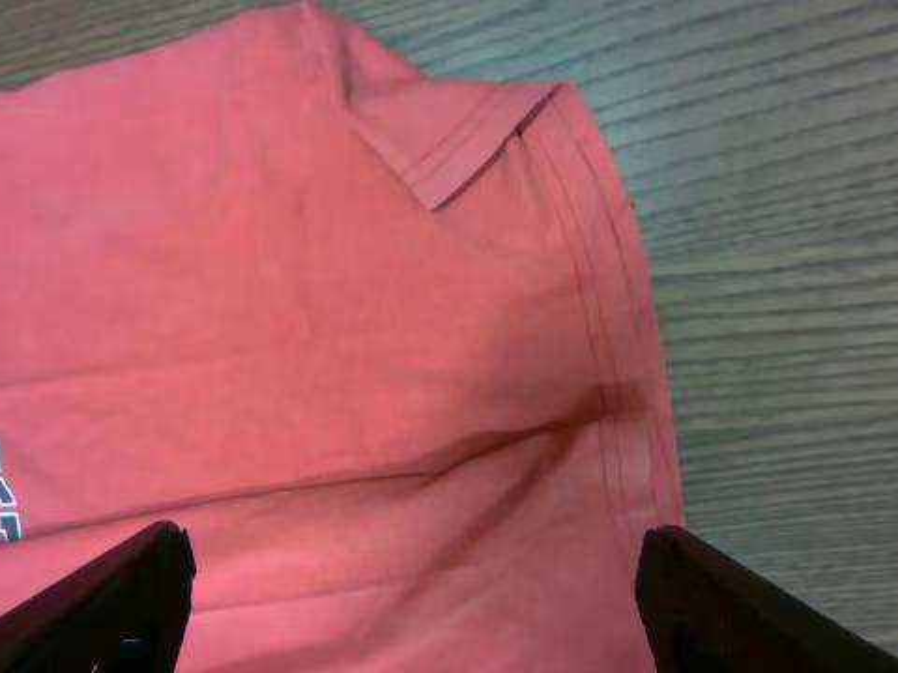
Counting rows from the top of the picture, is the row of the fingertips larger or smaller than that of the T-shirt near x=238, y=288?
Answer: Larger.
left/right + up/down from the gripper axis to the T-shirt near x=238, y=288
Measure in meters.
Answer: 0.084 m to the left / 0.029 m down.
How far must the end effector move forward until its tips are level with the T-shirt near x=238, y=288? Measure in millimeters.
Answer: 198 mm.
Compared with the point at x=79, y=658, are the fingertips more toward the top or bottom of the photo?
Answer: Top.
